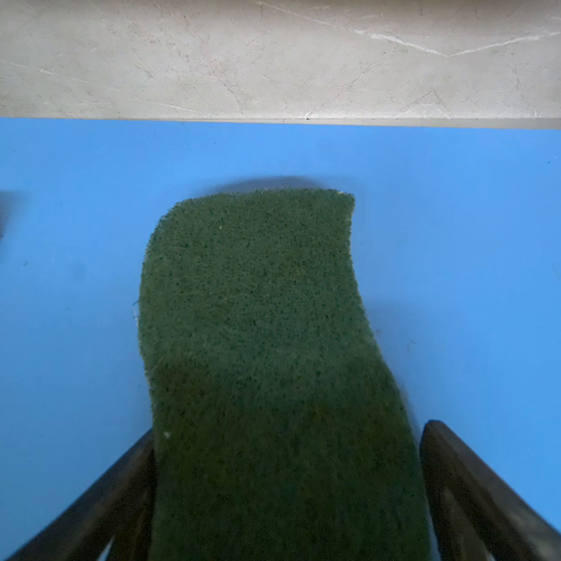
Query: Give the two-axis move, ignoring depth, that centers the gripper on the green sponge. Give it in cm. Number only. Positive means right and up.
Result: -2.1, 4.5
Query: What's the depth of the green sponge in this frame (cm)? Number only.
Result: 10.6
